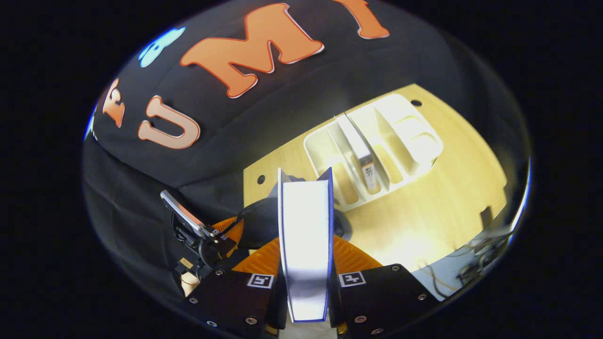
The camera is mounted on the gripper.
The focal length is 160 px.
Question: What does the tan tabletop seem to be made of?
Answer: Wood or wood-look board

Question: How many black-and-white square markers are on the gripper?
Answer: There are two square markers on the gripper.

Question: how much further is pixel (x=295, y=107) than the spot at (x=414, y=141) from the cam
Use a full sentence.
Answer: With the spot at (x=414, y=141) set to zero depth, pixel (x=295, y=107) sits at 245 millimeters.

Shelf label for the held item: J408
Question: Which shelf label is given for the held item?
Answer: J408

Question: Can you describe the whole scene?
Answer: A gripper with orange and black parts holds a white, book-like object with blue edges in front of a light wooden table. On the table is a white divided holder with a thin upright item in it. Large orange letters stand out against dark fabric in the background.

